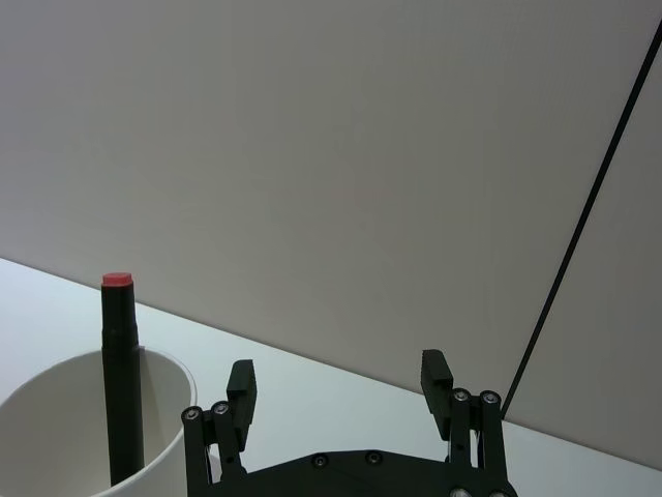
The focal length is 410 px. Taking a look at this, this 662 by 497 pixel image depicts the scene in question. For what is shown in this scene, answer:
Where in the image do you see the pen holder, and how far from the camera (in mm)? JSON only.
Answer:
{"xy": [65, 422], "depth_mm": 213}

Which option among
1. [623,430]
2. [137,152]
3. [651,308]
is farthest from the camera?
[137,152]

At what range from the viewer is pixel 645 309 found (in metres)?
0.255

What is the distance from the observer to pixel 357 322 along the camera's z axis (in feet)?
1.133

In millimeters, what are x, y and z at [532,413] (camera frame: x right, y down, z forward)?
(162, 131, 321)

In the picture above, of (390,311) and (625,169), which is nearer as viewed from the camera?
(625,169)

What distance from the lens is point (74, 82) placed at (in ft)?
1.113

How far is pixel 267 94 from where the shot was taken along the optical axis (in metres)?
0.283

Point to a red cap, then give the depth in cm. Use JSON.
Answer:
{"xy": [118, 280], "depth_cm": 19.8}

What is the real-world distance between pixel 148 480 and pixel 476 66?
261 mm

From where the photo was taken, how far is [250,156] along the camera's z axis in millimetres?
310

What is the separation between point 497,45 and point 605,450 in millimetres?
310

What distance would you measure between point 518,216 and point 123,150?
322 mm

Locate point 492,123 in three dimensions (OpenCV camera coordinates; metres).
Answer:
(0.097, -0.074, 0.239)

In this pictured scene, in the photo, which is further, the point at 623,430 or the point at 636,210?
the point at 623,430

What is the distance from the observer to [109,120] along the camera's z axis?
34.5 centimetres

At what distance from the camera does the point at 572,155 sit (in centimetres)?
23.1

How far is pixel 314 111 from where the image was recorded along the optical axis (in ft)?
0.904

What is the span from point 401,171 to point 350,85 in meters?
0.065
